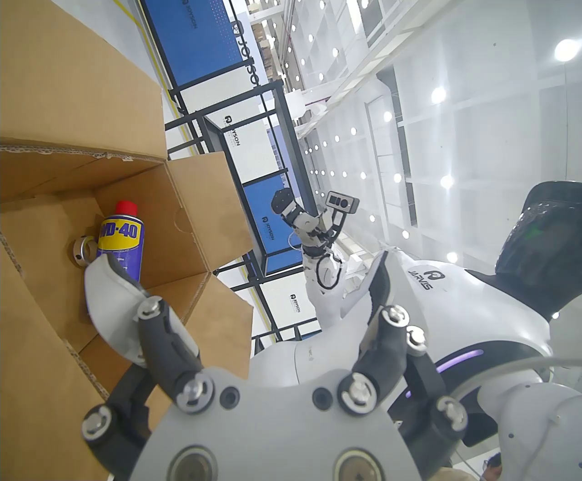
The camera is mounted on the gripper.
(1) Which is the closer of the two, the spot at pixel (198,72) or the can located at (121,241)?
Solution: The can located at (121,241).
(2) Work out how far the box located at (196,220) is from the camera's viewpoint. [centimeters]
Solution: 43.4 centimeters.
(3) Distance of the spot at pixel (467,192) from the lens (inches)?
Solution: 163.0 inches.
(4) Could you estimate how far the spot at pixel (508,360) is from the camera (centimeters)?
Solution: 27.7 centimeters.
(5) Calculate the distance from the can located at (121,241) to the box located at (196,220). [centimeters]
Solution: 13.5 centimeters.
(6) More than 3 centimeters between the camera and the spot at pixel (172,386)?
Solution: Yes.
